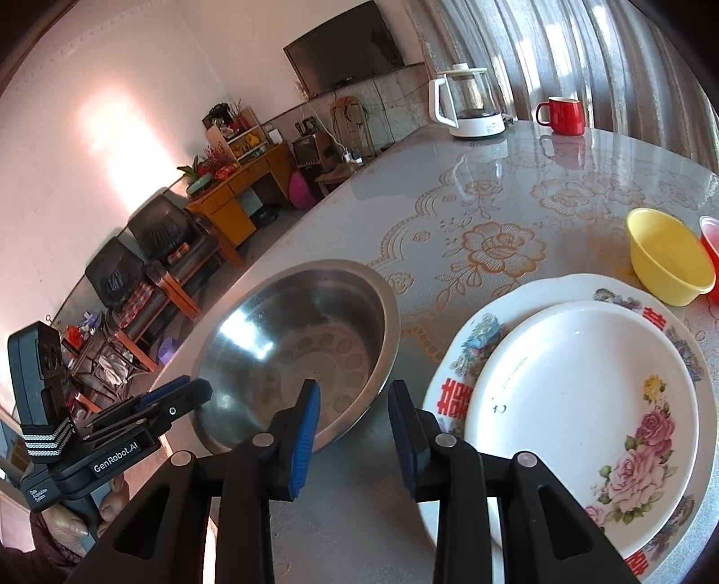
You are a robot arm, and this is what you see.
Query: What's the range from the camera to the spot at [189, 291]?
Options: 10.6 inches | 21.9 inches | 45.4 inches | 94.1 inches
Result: 94.1 inches
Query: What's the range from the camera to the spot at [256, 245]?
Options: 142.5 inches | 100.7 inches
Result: 100.7 inches
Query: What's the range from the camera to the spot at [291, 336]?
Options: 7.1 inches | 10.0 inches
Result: 10.0 inches
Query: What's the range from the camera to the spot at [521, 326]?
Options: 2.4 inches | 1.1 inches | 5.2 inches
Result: 5.2 inches
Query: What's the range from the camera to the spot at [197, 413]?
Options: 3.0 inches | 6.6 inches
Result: 6.6 inches
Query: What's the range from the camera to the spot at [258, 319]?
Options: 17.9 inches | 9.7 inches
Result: 9.7 inches
